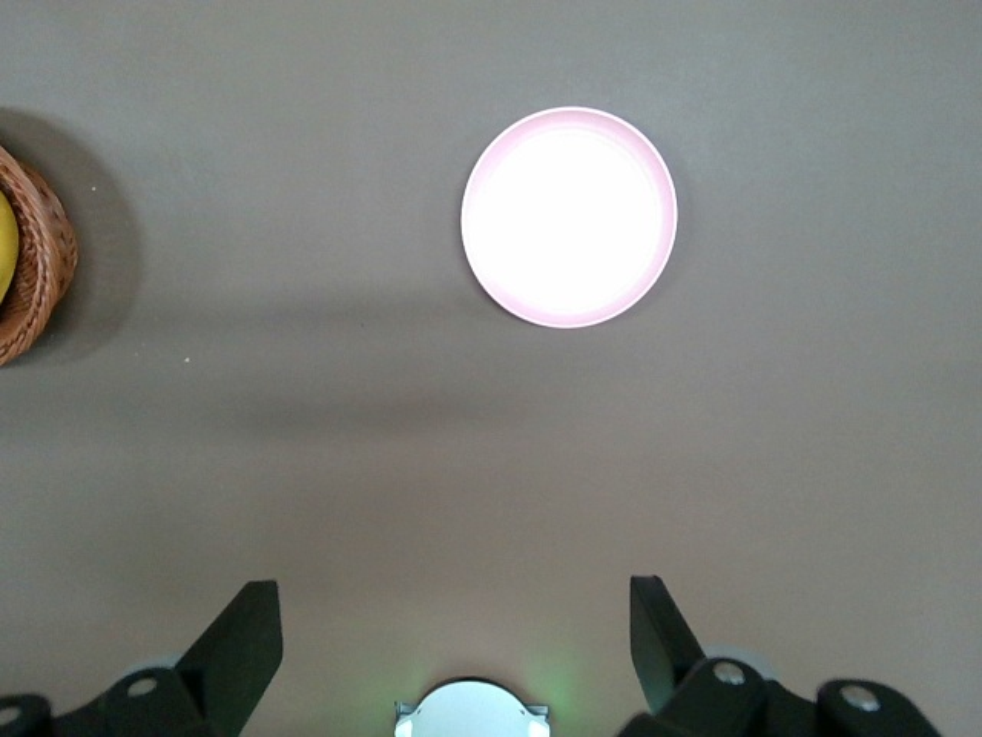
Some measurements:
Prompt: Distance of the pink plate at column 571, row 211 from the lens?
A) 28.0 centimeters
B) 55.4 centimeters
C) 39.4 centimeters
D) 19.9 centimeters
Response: B

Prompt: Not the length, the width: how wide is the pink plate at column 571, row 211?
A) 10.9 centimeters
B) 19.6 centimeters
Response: B

